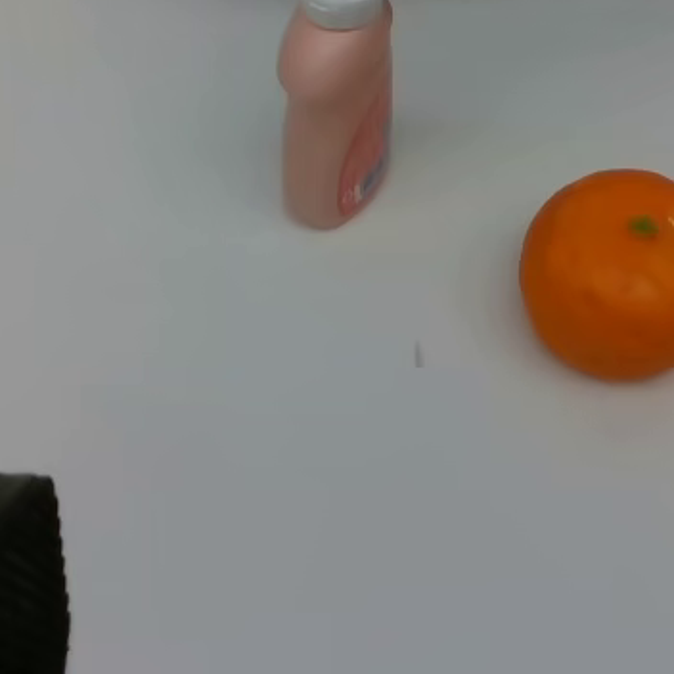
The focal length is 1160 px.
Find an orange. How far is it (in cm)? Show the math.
Position in the image: (625, 253)
Endpoints: (577, 366), (669, 181)
Apparent size = sqrt((669 - 577)^2 + (366 - 181)^2) = 207 px
Real size ≈ 7.3 cm
Distance from the camera = focal length * real size / apparent size = 1160 * 7.3 / 207 = 40.9 cm
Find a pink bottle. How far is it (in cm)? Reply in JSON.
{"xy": [336, 60], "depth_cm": 39.0}
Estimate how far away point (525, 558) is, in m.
0.38
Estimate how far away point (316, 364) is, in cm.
41.7
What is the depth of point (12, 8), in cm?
51.7
